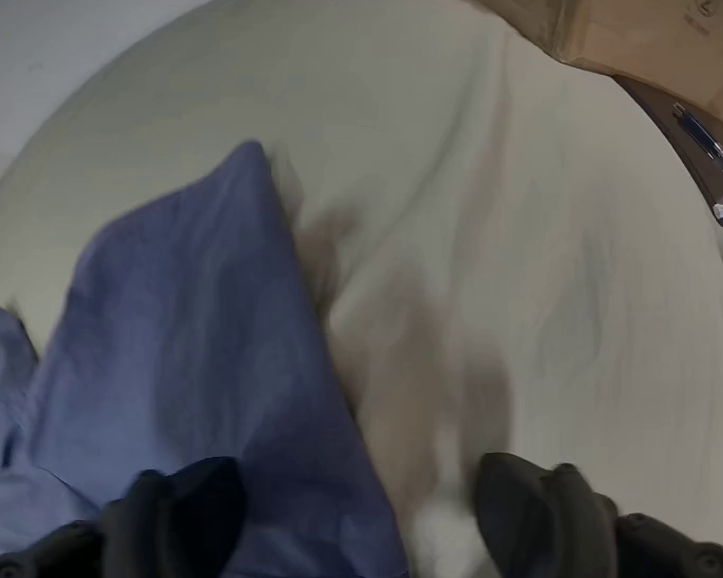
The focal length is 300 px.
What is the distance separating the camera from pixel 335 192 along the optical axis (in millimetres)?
126

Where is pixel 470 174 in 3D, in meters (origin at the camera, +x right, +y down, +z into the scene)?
(0.047, -0.051, 0.121)

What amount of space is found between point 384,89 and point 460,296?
0.420 feet

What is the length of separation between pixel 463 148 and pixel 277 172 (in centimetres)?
8.7

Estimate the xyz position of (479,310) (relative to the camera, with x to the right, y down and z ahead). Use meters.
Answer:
(0.041, 0.007, 0.100)

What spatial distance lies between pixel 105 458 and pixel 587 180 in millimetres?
281

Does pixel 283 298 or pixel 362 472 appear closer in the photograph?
pixel 362 472

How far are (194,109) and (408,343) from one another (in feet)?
0.720

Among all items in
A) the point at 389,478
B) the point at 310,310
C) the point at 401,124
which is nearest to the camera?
the point at 389,478

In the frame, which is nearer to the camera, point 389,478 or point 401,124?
point 389,478

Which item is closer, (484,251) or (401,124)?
(484,251)

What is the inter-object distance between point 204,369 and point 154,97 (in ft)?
0.898

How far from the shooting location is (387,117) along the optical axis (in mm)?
140

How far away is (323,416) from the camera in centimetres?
9.8

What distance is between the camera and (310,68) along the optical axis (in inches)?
6.73

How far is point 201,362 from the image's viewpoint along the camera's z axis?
112 mm

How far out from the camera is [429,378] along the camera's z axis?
9.4 cm

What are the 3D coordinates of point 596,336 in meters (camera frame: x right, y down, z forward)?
(0.090, 0.015, 0.092)

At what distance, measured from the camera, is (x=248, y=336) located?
4.44 inches

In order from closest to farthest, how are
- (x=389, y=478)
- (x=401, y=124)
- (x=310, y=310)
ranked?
(x=389, y=478) → (x=310, y=310) → (x=401, y=124)

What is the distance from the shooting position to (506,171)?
121 mm

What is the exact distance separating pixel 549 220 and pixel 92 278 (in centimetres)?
23.6

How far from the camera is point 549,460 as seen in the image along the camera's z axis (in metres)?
0.079
